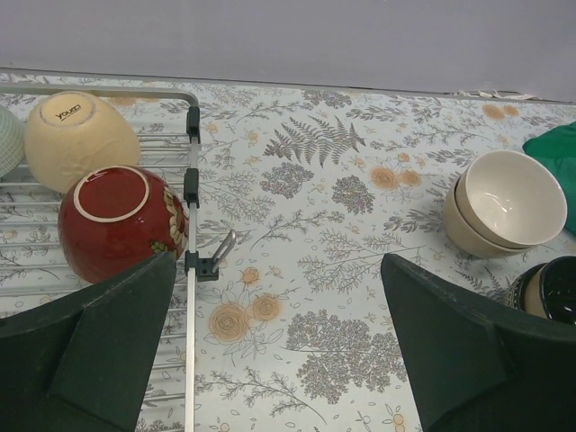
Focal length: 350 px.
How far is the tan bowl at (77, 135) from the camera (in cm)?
32.6
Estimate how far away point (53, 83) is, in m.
0.489
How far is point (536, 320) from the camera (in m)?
0.080
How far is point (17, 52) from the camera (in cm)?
49.8
